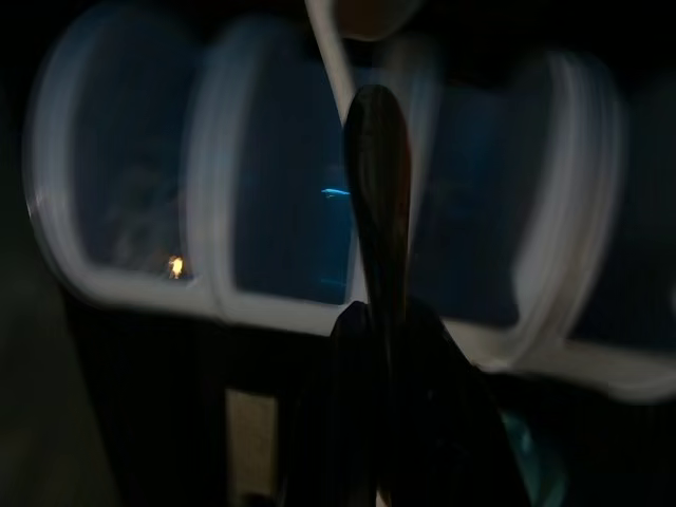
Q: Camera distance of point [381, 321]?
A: About 7.8 cm from the camera.
